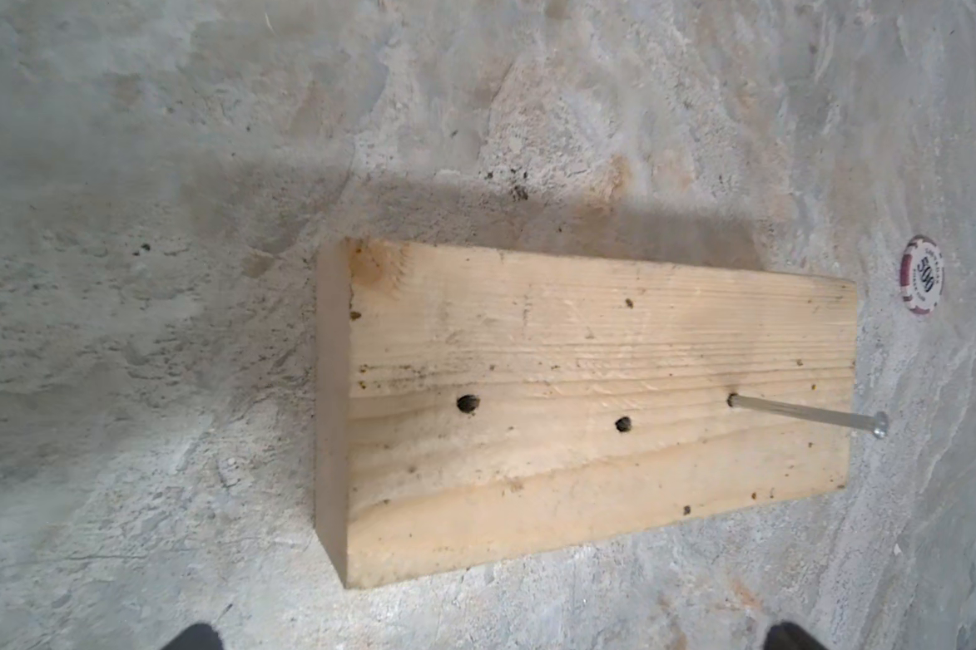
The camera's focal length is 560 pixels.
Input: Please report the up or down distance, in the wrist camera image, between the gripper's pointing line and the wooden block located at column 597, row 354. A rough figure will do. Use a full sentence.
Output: Looking through the wrist camera, the vertical separation between the gripper's forward line and the wooden block is 1 centimeter up.
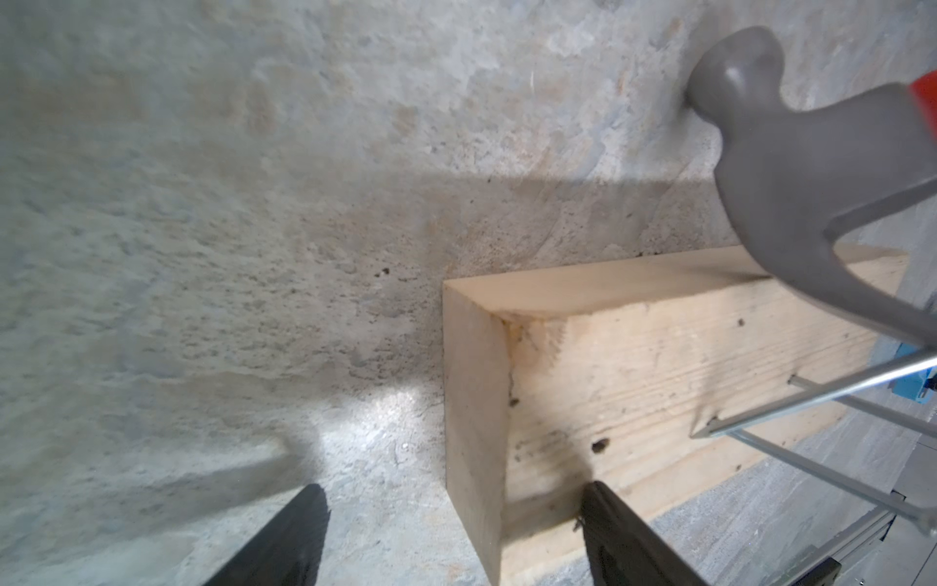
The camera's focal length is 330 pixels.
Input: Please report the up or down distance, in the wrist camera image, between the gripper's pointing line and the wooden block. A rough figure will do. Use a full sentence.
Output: Looking through the wrist camera, the vertical separation between the gripper's forward line and the wooden block is 4 centimeters up.
